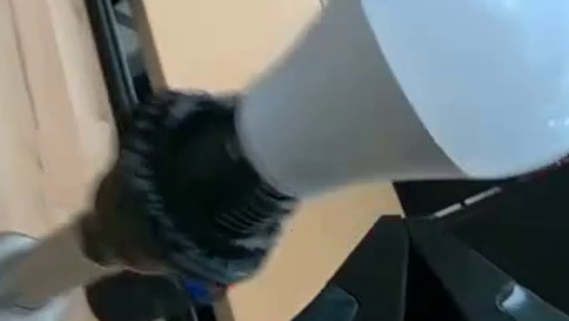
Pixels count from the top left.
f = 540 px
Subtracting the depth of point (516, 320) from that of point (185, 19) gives 75.2 centimetres.
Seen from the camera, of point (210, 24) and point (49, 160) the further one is point (210, 24).
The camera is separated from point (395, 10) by 9.5 centimetres.
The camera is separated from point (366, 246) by 8.7 centimetres.
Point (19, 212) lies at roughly 48.2 centimetres from the camera.
